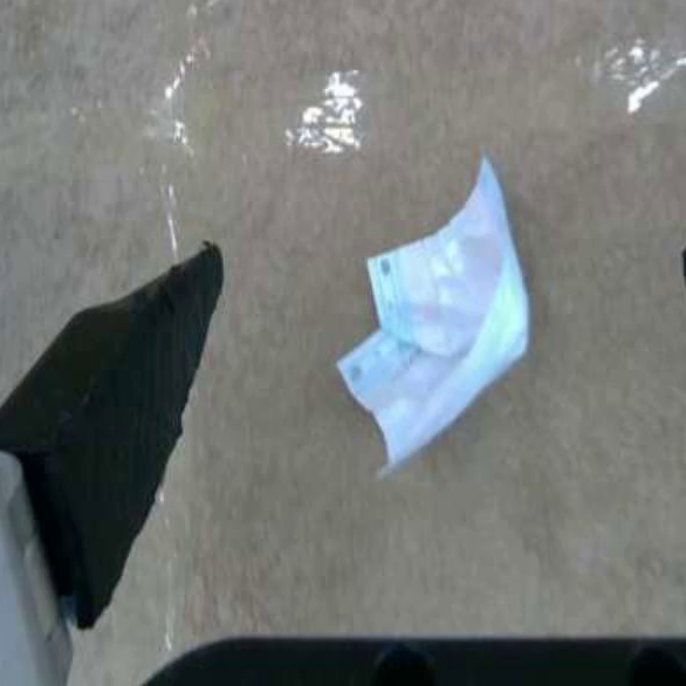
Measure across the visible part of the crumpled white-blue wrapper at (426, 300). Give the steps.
Real span ≈ 8.9 cm
Edges: (384, 252), (496, 380)
Span in pixels = √((496 − 384)² + (380 − 252)²) = 170 px
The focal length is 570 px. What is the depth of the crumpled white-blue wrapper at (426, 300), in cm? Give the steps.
Depth = focal length × real span / span in pixels = 570 × 8.9 / 170 = 29.8 cm
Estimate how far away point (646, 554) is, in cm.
30.0
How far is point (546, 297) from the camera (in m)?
0.329
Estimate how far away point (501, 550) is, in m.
0.312
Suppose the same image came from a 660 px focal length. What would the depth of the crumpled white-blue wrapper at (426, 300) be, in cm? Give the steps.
Depth = focal length × real span / span in pixels = 660 × 8.9 / 170 = 34.6 cm
